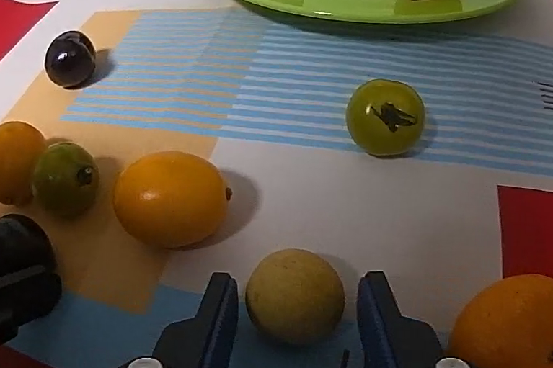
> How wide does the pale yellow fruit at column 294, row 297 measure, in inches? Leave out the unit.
1.1
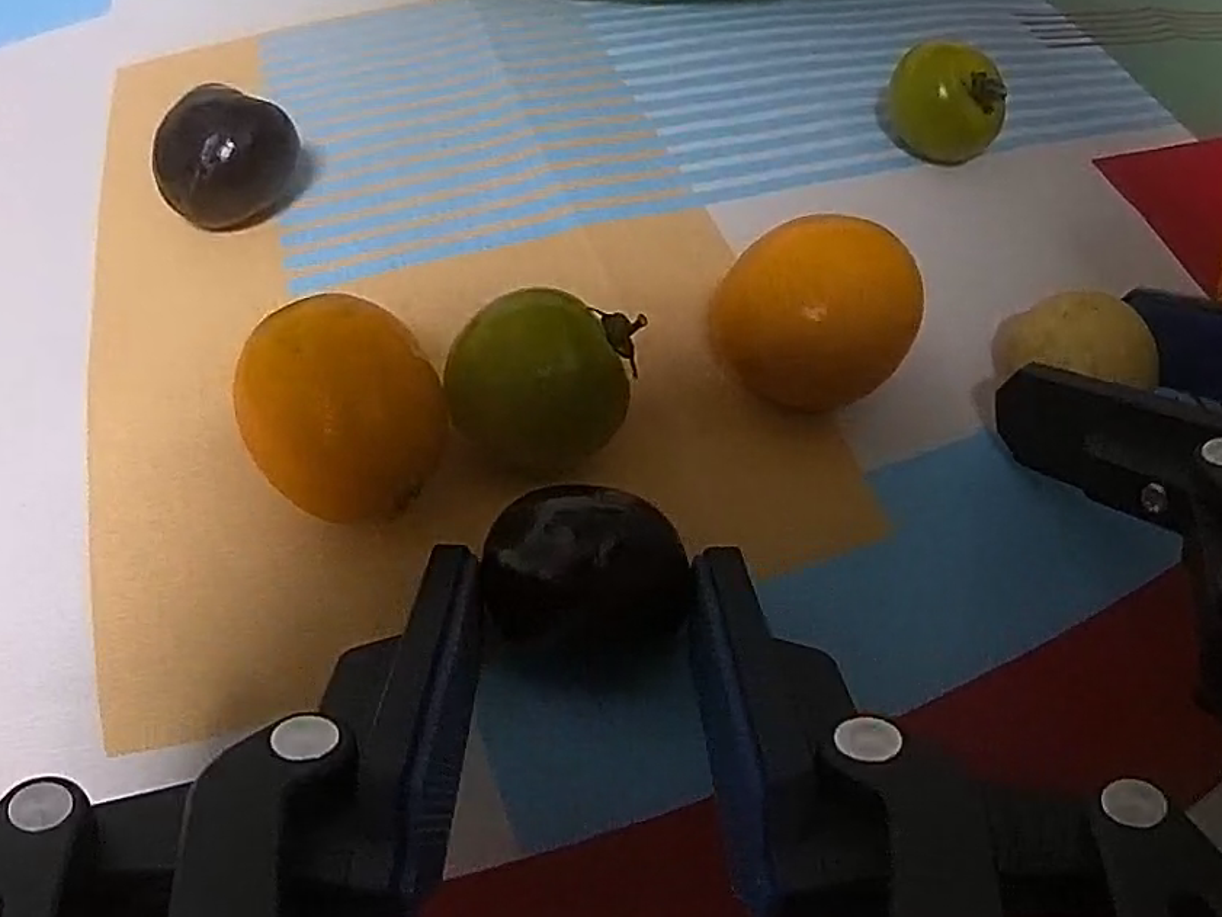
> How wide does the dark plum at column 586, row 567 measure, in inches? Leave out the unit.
1.0
